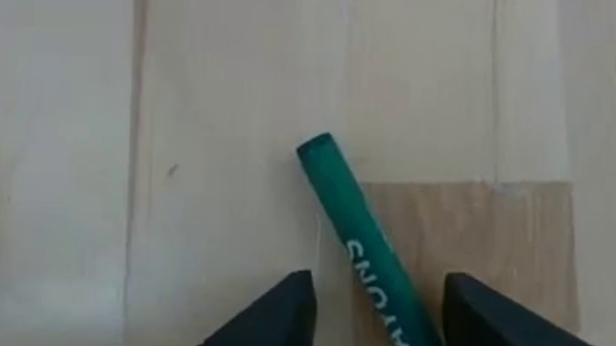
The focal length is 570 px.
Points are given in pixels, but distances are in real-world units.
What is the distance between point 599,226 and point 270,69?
58 mm

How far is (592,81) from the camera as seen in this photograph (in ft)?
0.297

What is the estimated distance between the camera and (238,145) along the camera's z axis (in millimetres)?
85

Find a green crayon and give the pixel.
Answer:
(368, 269)

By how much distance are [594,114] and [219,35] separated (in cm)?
6.1

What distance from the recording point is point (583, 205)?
8.9cm

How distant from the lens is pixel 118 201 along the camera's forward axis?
8.3 cm

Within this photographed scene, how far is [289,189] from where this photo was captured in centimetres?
8.5

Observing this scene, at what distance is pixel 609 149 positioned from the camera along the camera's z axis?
90 millimetres

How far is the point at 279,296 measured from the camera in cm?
7.7

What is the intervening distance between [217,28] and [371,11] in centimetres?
2.4

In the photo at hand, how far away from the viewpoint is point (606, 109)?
0.090 m

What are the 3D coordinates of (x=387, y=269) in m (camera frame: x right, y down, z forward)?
(0.012, 0.014, 0.081)

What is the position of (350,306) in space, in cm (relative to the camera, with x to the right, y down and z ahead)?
(0.6, 2.0, 8.3)

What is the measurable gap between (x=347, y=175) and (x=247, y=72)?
0.072ft
